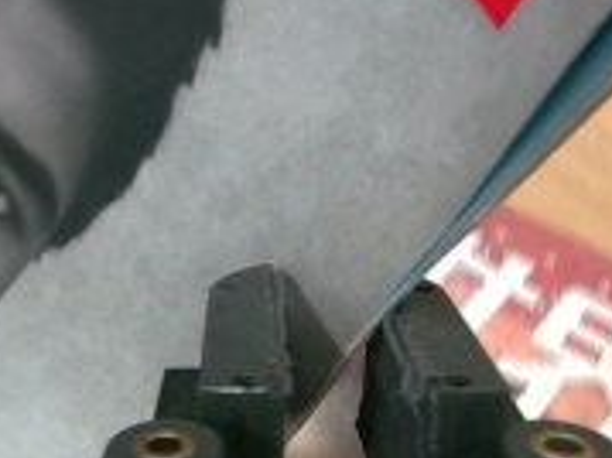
Q1. Say the depth of point (193,329). No need to be exact. Spell it out.
A1. Twelve centimetres.

Q2. Say the depth of point (264,428). No need to be exact. Spell it out.
A2. Seven centimetres.

Q3. Say the depth of point (295,234). No need to be exact. Spell it out.
A3. Twelve centimetres.

Q4. Say the depth of point (487,456). No need to be exact. Spell it out.
A4. Eight centimetres.

Q5. Say the depth of point (435,446). No need to be exact. Spell it out.
A5. Eight centimetres.

Q6. Say the depth of point (572,350). No need to be exact. Spell it out.
A6. Seventeen centimetres.

Q7. Does the gap between the lens and point (333,299) exceed 20 centimetres?
A7. No.

Q8. Let me check the distance from point (264,428) to point (193,329). No need to be exact. Spell it out.
A8. Five centimetres.

